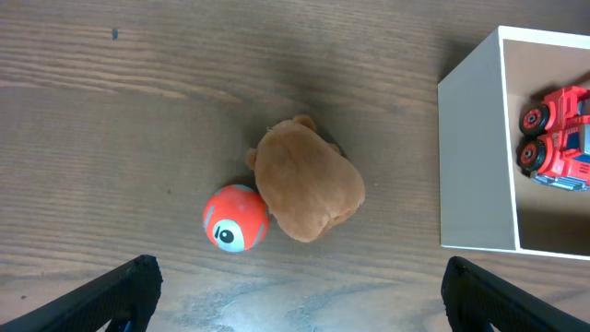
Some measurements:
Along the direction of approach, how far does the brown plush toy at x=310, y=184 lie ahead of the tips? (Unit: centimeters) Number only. 13
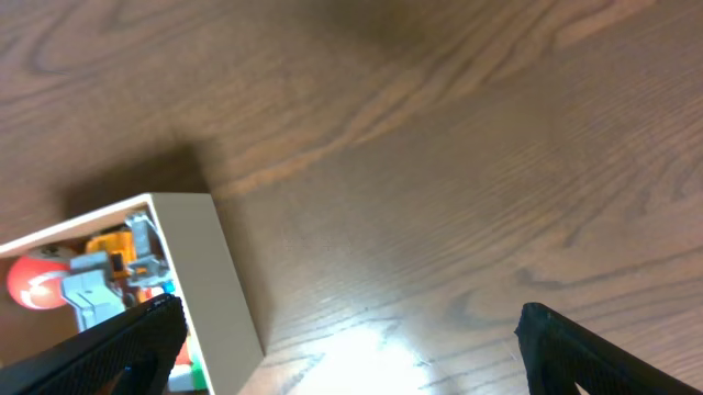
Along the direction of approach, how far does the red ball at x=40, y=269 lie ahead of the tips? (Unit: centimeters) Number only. 18
